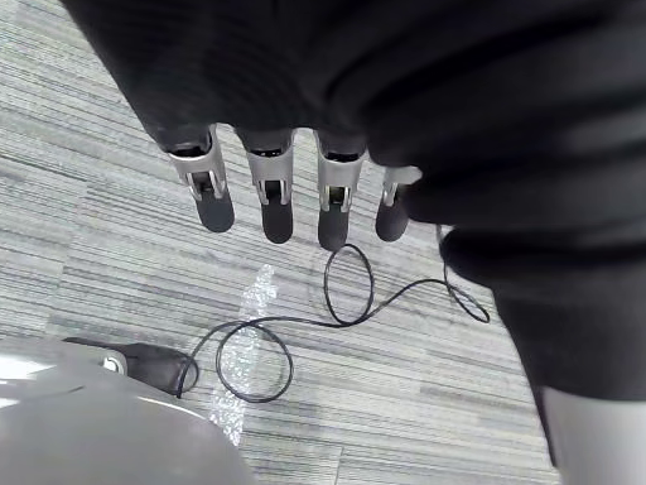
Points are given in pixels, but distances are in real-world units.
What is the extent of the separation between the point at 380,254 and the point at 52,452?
57.3 centimetres

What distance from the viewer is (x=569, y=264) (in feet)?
0.164

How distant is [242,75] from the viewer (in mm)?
73

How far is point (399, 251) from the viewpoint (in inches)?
28.22

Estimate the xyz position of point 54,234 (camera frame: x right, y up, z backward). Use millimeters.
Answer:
(-360, 9, -517)

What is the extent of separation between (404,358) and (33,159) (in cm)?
65.1

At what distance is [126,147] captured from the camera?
0.564m

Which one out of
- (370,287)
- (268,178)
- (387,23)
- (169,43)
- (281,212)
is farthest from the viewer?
(370,287)

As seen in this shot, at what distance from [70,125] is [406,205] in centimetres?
61.2

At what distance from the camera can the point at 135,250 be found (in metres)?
0.551

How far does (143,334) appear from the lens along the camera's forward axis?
54.0cm

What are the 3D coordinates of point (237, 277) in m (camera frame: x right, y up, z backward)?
(-0.134, -0.057, -0.601)

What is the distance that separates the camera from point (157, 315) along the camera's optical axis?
0.550 metres

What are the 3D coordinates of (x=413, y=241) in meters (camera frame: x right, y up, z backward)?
(0.172, -0.001, -0.730)

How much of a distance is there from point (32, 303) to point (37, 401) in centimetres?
33.2

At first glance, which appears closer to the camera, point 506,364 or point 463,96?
point 463,96

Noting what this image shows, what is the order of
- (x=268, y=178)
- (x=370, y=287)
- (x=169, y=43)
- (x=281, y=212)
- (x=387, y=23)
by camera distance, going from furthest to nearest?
(x=370, y=287) → (x=281, y=212) → (x=268, y=178) → (x=169, y=43) → (x=387, y=23)

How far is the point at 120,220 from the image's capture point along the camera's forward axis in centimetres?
54.9

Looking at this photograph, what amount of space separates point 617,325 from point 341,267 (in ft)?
2.040

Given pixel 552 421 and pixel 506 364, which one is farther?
pixel 506 364

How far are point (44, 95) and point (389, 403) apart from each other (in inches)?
28.00

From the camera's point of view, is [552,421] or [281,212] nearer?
[552,421]

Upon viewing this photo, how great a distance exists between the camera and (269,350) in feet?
1.986
